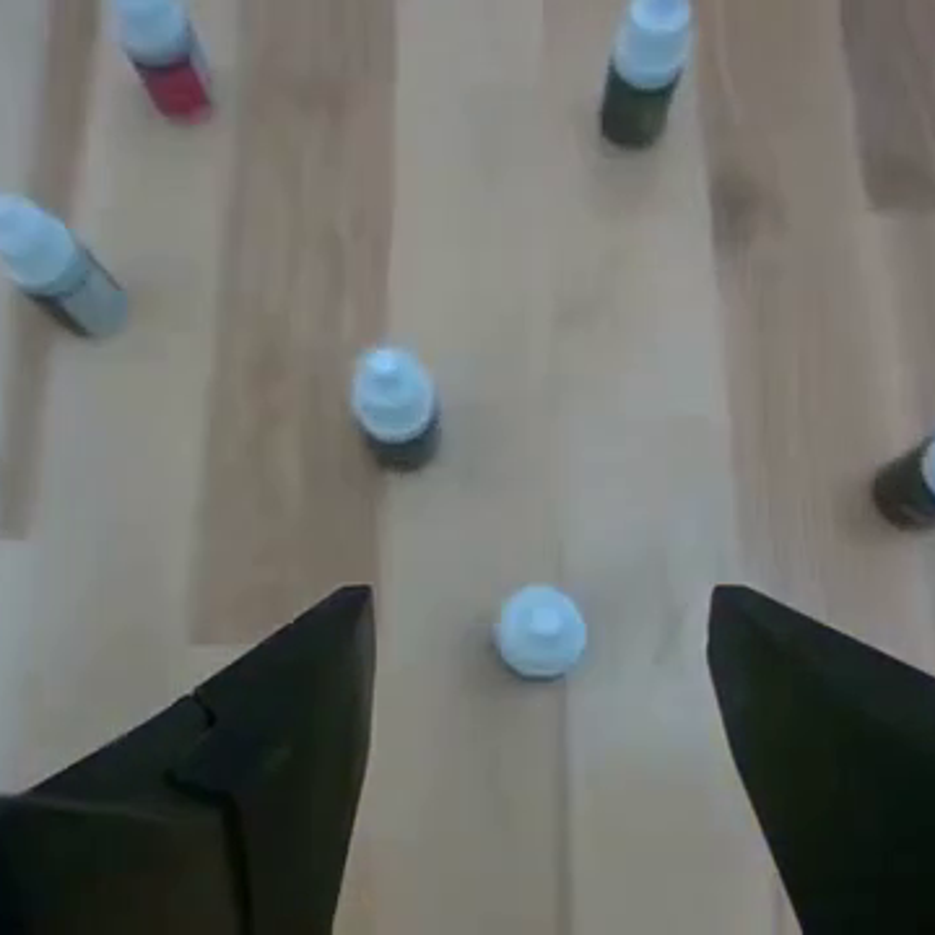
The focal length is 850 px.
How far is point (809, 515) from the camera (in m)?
0.206
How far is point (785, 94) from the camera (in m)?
0.241
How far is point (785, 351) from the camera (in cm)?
21.8
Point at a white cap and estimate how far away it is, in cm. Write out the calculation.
Position in the image: (538, 627)
Edge pixels: (494, 631), (585, 631)
Size in pixels = 585 - 494 = 91 px
Actual size ≈ 2.0 cm
Distance from the camera = focal length * actual size / size in pixels = 850 * 2.0 / 91 = 18.7 cm
